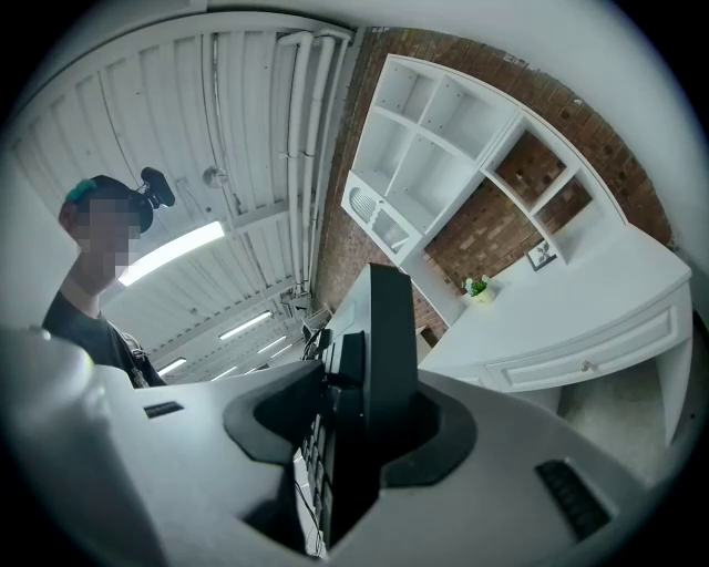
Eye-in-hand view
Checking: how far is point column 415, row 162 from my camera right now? approx. 77.2 centimeters
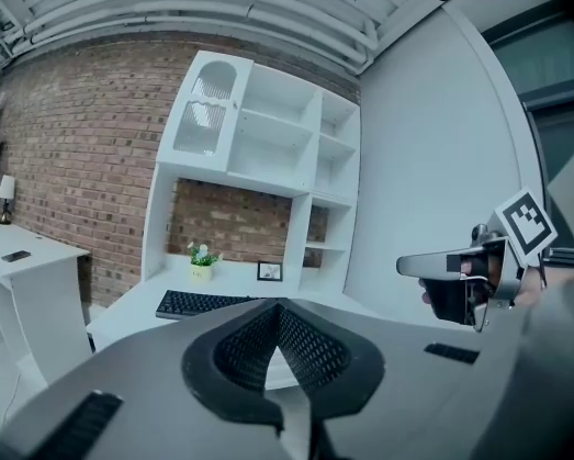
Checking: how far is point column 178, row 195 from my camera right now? approx. 83.5 centimeters
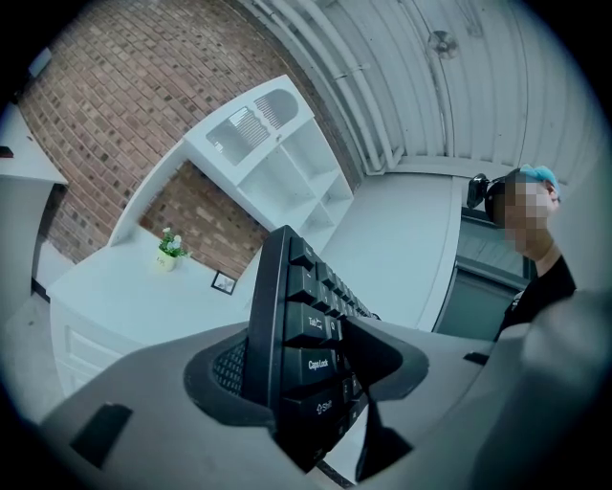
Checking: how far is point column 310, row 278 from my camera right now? approx. 9.8 centimeters
